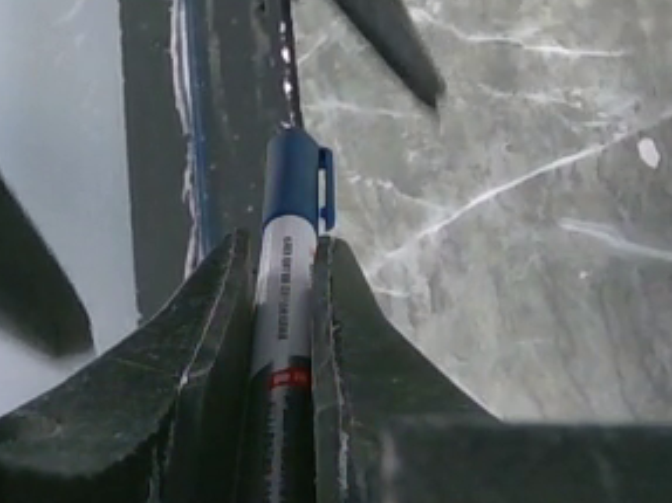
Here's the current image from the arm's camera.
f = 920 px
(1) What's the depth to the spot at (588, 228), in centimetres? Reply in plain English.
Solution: The depth of the spot at (588, 228) is 25.5 cm.
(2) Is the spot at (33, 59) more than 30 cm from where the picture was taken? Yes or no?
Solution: Yes
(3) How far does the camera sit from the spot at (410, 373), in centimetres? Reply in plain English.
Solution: From where the picture was taken, the spot at (410, 373) is about 9.4 cm away.
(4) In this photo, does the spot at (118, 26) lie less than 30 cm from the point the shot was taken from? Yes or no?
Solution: No
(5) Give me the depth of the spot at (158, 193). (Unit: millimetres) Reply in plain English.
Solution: Along the camera's viewing axis, the spot at (158, 193) is 412 mm out.
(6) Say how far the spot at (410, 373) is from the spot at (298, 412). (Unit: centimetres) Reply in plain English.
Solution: A straight line from the spot at (410, 373) to the spot at (298, 412) would be 3.0 cm long.
